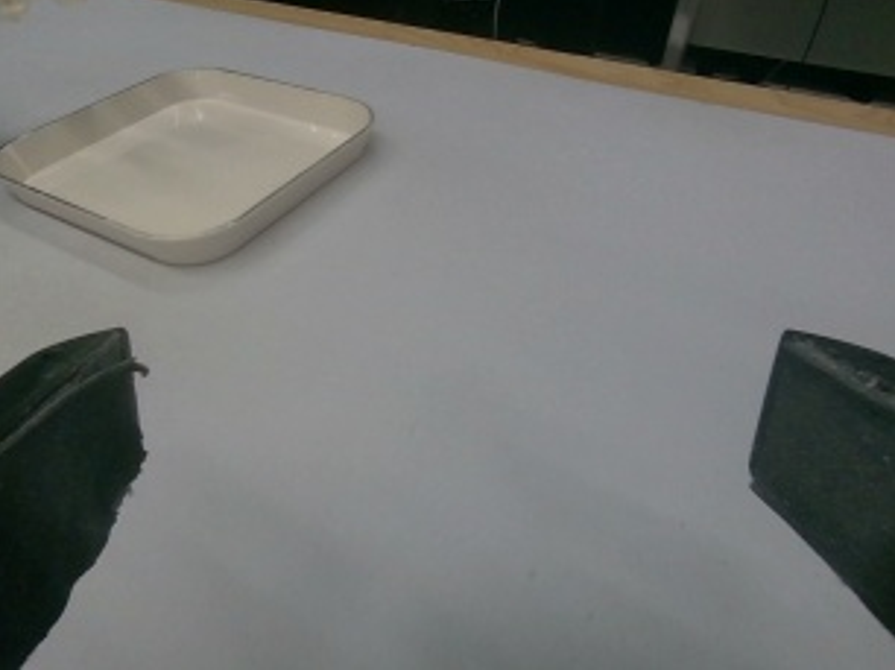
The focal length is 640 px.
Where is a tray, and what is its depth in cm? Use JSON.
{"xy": [176, 165], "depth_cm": 32.8}
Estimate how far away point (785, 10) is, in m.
1.39
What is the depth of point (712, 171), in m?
0.32
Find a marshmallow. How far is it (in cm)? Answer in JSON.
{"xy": [4, 1], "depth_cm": 26.7}
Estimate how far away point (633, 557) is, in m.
0.17
